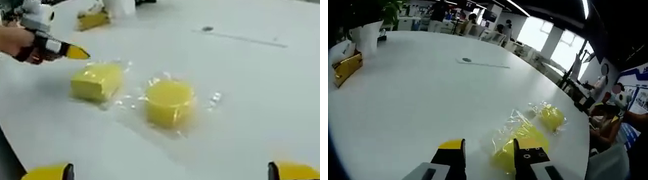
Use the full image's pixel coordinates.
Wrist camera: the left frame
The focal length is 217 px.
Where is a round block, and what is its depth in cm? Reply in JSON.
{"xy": [169, 101], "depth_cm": 32.1}
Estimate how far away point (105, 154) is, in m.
0.289
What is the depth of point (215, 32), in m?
0.635
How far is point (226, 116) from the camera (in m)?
0.328
